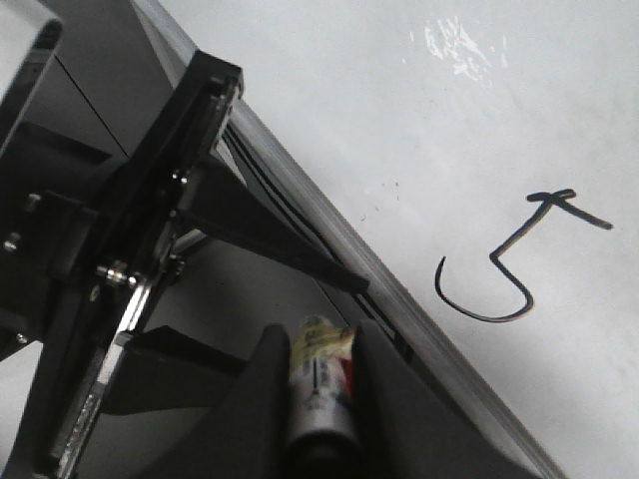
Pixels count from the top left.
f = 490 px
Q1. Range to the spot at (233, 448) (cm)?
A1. 6.7 centimetres

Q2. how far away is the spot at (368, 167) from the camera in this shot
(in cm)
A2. 28.6 centimetres

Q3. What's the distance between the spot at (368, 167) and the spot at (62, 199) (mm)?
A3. 180 millimetres

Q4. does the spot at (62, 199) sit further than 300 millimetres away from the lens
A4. no

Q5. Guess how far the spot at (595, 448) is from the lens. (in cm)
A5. 21.4 centimetres

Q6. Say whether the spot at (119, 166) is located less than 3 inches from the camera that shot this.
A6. no

